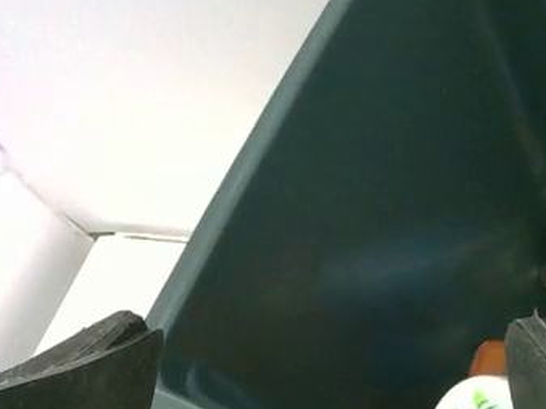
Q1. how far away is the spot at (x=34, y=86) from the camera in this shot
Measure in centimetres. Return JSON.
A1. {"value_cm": 60.7}

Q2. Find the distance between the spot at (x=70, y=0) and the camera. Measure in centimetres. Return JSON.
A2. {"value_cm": 49.2}

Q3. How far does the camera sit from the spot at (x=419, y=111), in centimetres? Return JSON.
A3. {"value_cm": 29.4}

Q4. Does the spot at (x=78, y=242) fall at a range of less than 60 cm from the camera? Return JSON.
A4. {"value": false}

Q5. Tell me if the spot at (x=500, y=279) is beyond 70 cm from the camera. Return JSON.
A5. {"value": false}

